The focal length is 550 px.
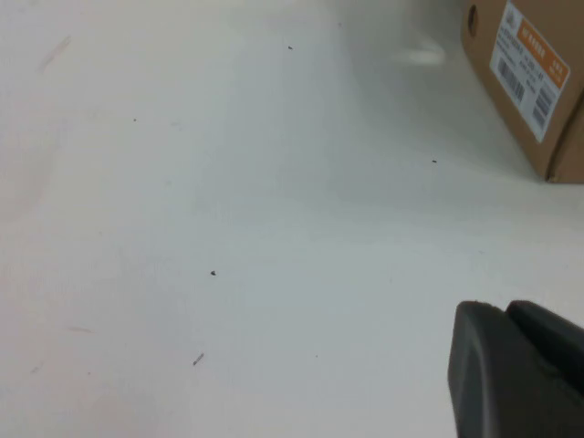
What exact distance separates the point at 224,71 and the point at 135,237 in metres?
0.192

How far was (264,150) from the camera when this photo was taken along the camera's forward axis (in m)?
0.361

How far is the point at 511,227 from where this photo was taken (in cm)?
31.6

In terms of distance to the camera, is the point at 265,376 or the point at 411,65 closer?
the point at 265,376

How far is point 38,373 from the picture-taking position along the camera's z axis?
235 mm

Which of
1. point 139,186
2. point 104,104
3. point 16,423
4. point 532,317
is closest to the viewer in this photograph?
point 532,317

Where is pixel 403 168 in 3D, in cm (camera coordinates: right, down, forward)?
(7.3, -4.0, 35.3)

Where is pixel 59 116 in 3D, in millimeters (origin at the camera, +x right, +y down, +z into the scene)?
(-154, -77, 376)

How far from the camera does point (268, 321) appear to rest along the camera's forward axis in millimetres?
260

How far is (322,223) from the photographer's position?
311 mm

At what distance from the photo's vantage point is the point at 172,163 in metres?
0.345

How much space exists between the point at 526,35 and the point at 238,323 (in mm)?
273

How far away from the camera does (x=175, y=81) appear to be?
0.420m

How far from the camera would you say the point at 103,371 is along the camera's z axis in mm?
237

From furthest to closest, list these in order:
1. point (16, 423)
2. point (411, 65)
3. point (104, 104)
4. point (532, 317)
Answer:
1. point (411, 65)
2. point (104, 104)
3. point (16, 423)
4. point (532, 317)

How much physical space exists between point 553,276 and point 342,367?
128 mm

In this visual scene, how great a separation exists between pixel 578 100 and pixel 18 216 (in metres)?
0.316

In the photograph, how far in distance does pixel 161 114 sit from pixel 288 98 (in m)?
0.094

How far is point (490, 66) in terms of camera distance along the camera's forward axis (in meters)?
0.422

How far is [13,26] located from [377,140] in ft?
1.072

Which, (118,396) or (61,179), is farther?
(61,179)

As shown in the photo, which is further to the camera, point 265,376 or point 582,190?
point 582,190

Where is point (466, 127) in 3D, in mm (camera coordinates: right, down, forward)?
(125, -73, 392)
